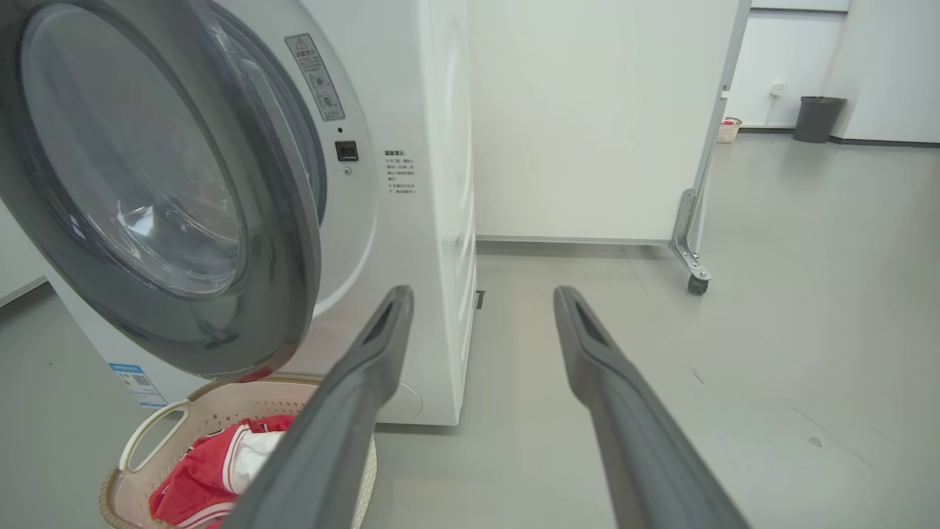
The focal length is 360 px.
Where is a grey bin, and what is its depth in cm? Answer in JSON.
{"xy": [818, 118], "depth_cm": 247.0}
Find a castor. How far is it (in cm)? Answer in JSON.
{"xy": [698, 287], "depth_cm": 92.3}
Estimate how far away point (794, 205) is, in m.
1.474
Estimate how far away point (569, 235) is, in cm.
106.1
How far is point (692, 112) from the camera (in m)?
0.847
